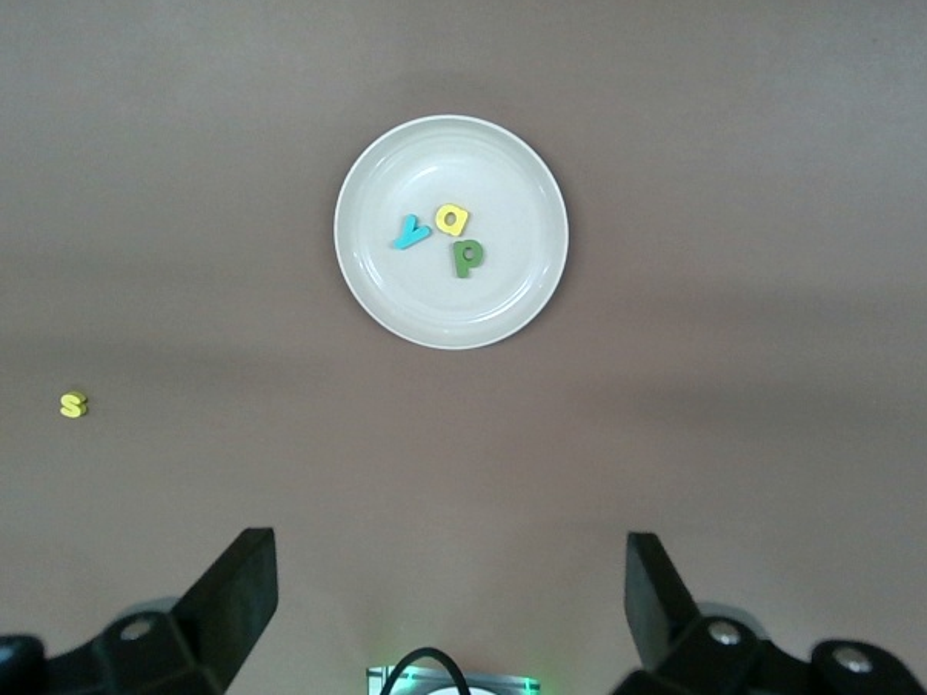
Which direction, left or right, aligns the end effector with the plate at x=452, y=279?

Left

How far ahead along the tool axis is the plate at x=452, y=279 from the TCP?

Roughly 379 millimetres

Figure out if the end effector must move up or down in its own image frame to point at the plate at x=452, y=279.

Up

